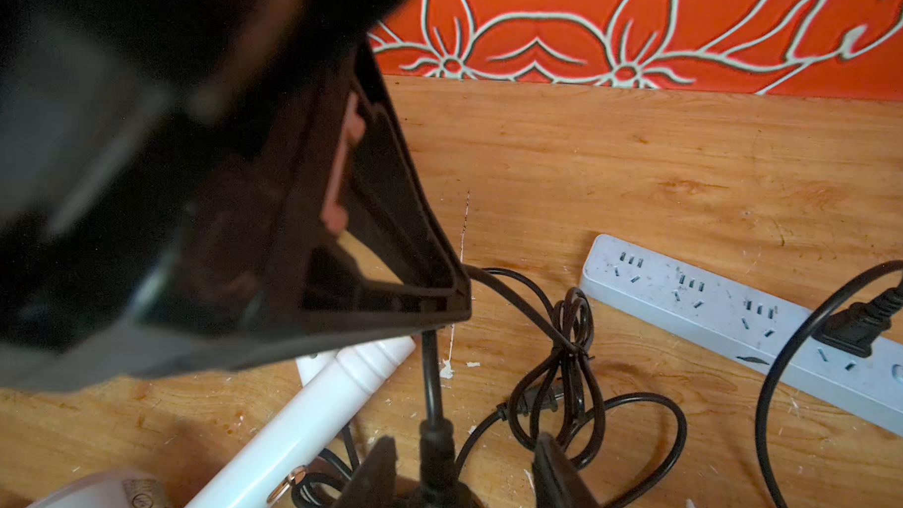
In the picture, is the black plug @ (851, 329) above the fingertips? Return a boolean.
True.

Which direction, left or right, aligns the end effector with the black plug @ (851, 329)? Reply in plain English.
Aligning the TCP with the black plug @ (851, 329) requires a shift to the right.

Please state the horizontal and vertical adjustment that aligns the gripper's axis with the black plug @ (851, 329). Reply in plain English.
The alignment correction needed for the black plug @ (851, 329) in the end effector's frame is 23.2 cm right and 3.6 cm down.

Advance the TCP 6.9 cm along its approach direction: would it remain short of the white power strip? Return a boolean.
true

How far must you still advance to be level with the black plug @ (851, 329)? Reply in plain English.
In the gripper's forward direction, the gap from the tips to the black plug @ (851, 329) measures 10.3 cm.

